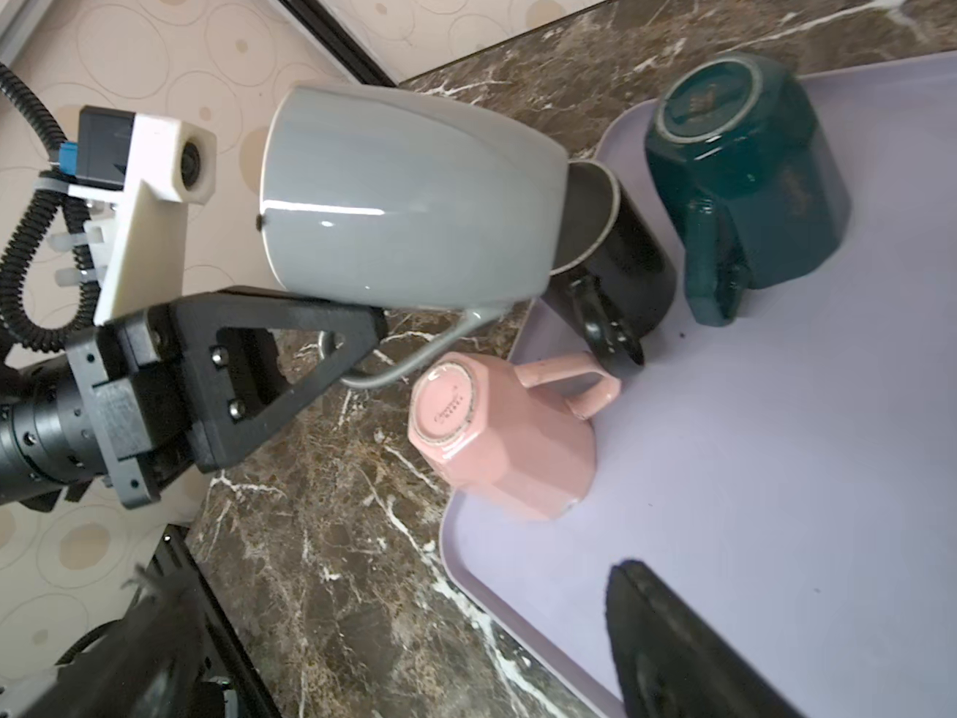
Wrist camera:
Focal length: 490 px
Q: If the handle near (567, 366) were removed, would the number of items to the left of the gripper, from the camera's view, go down?
A: no
Q: Suppose I flip the picture like a mirror. Where does the dark green mug near (748, 180) land relative to the handle: right or left?
A: left
Q: Ranked by vertical place in the image, with rank 1 nearest the top edge, which of the dark green mug near (748, 180) or the black mug near (611, 290) has the lower-numbered rank?
A: the dark green mug
Q: Trimming the image from the top edge downward, which of the black mug near (611, 290) or the pink mug near (504, 436) stays visible longer?
A: the pink mug
